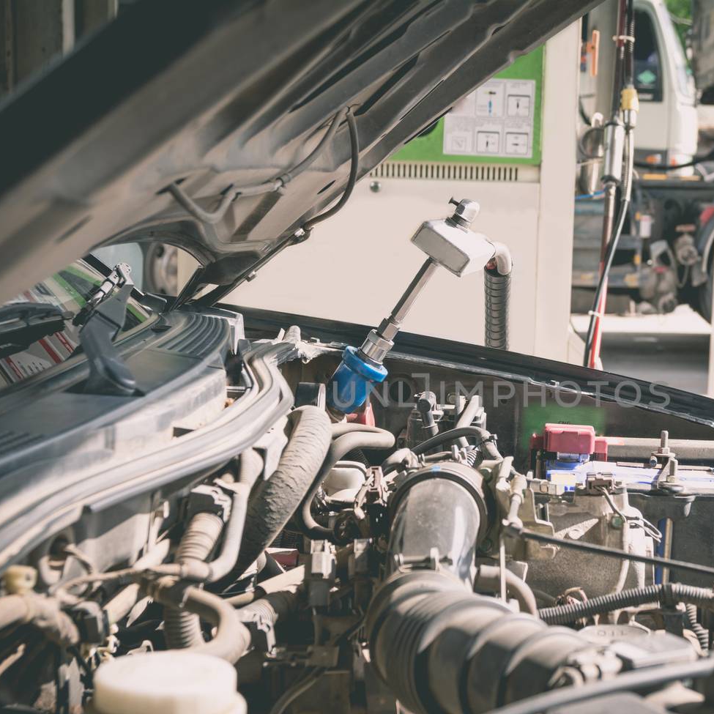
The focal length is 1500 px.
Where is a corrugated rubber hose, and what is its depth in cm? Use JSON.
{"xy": [283, 486], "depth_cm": 125.2}
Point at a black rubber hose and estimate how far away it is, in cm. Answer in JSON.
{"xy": [660, 595], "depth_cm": 123.7}
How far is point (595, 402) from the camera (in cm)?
165.2
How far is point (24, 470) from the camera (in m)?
1.038
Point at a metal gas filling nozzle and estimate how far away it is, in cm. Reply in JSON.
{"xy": [378, 341], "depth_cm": 155.1}
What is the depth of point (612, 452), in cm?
154.1
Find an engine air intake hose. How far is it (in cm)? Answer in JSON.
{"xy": [461, 646], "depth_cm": 108.2}
